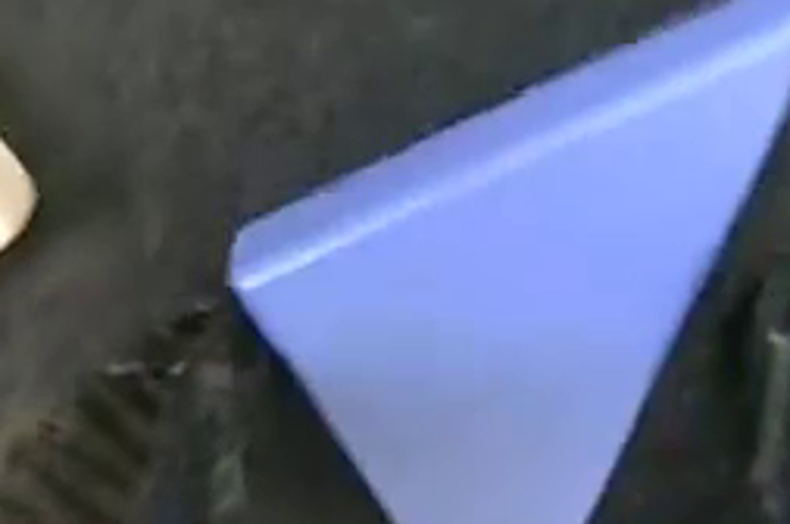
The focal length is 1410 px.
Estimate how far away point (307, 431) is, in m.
0.122
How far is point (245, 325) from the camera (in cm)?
11.6
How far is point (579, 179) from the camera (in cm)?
10.6
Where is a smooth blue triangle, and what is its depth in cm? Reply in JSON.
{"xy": [473, 300], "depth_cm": 11.1}
